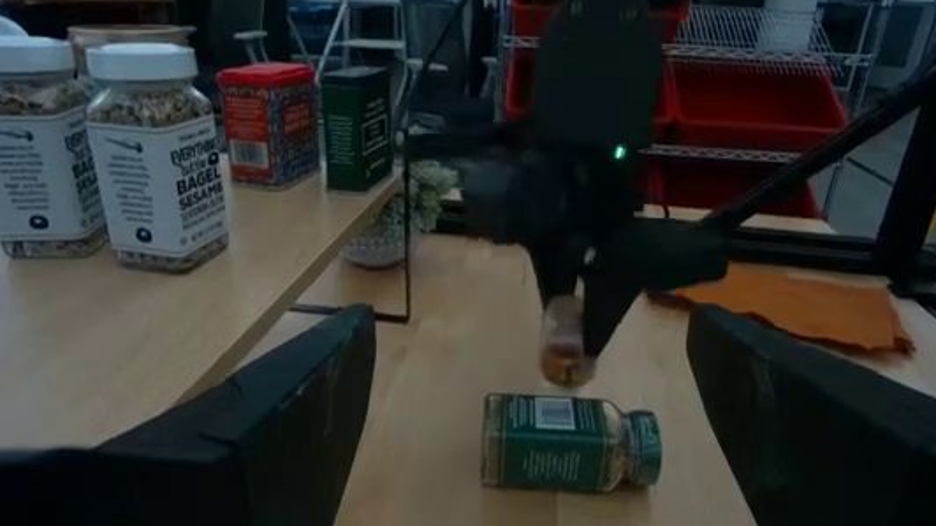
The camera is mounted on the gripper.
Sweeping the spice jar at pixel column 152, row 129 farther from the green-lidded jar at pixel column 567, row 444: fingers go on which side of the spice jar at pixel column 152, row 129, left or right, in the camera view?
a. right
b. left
a.
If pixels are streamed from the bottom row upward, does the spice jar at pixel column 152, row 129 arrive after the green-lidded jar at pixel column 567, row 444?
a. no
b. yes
b.
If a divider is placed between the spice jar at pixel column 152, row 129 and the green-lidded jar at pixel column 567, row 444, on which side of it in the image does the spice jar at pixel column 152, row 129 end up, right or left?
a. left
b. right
a.
